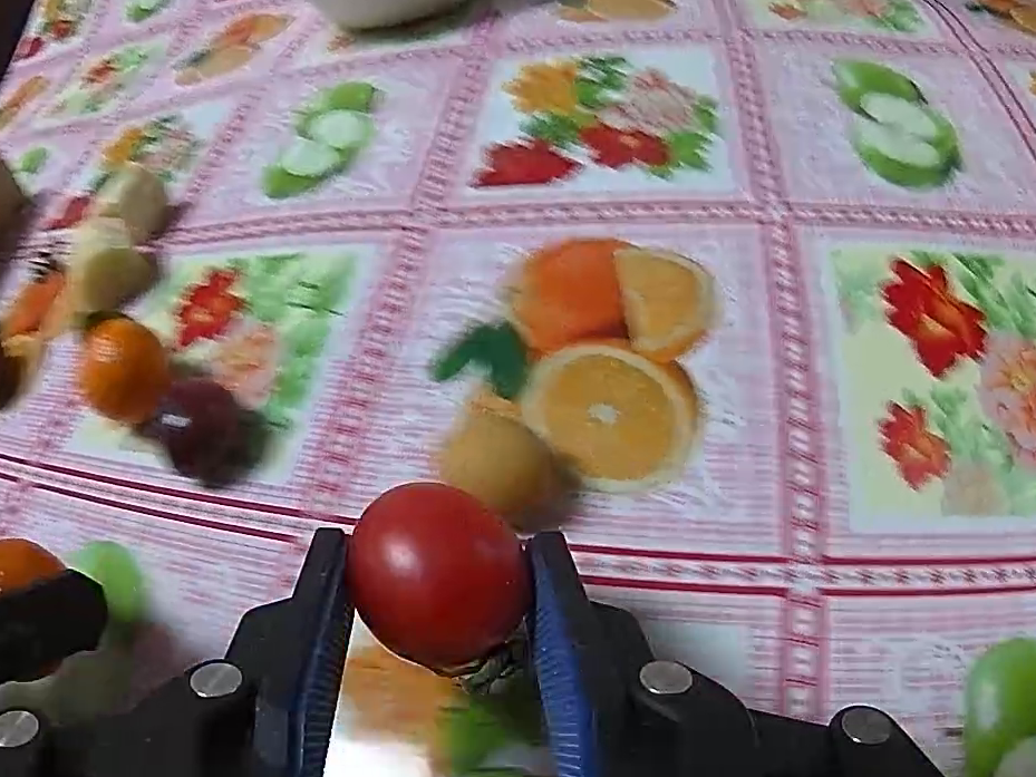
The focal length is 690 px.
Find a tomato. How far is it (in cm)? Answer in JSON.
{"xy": [439, 571], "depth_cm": 10.3}
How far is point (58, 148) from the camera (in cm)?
39.5
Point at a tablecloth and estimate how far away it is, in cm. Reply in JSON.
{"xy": [751, 139], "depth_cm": 22.7}
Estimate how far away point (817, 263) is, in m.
0.186
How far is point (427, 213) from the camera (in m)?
0.246
